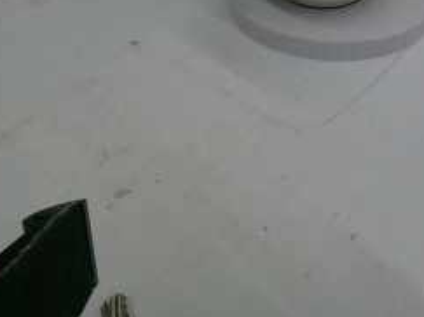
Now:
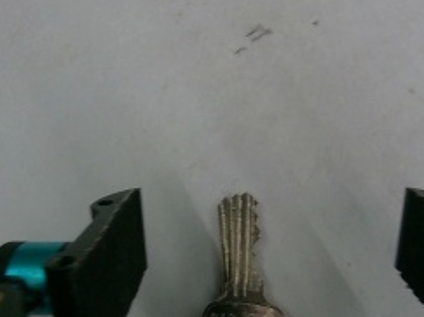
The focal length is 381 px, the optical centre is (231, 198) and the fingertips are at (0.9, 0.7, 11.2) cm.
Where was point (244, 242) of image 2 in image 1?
out of view
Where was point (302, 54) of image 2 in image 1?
[151, 201]
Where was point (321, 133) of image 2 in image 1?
[167, 245]
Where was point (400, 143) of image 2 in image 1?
[218, 240]
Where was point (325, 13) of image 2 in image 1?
[162, 173]
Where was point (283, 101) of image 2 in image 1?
[141, 231]
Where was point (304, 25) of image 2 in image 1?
[150, 183]
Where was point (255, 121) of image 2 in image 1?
[123, 246]
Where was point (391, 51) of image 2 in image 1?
[205, 188]
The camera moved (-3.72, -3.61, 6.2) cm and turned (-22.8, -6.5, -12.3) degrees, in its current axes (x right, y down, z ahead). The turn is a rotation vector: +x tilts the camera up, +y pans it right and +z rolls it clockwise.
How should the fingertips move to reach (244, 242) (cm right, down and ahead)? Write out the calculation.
Same point in image 1: out of view, so can't triangulate
Depth ≈ 11.7 cm
Right of the camera = (x − centre x) × depth ÷ focal length = (244 − 231) × 11.7 ÷ 381 = 0.4 cm
Down from the camera = (y − centre y) × depth ÷ focal length = (242 − 198) × 11.7 ÷ 381 = 1.4 cm
From the fingertips = (right, down, depth) − fingertips = (0.4, 1.4, 11.7) − (0.9, 0.7, 11.2) = (-0.5, 0.7, 0.5) cm
Would the fingertips close on that exact spot? yes
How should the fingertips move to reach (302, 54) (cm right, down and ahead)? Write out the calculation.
Same point in image 1: (151, 201)
Lens distortion: small
With the camera's turn undone = (151, 201) rotated by (22.8, 6.5, 12.3) degrees = (209, 29)
Disparity in x = 209 − 302 = -93 px
Pixels from centre = 209 − 231 = -22 px
Depth = (focal length × move right − pixels from centre × move ahead) ÷ disparity = (381 × (-3.72) − (-22) × 6.2) ÷ (-93) = (-1417.32 − (-136.4)) ÷ (-93) = -1280.92 ÷ (-93) = 13.8 cm
Right of the camera = (x − centre x) × depth ÷ focal length = (302 − 231) × 13.8 ÷ 381 = 2.6 cm
Down from the camera = (y − centre y) × depth ÷ focal length = (54 − 198) × 13.8 ÷ 381 = -5.2 cm
From the fingertips = (right, down, depth) − fingertips = (2.6, -5.2, 13.8) − (0.9, 0.7, 11.2) = (1.7, -5.9, 2.6) cm
Would the fingertips close on that exact spot? no
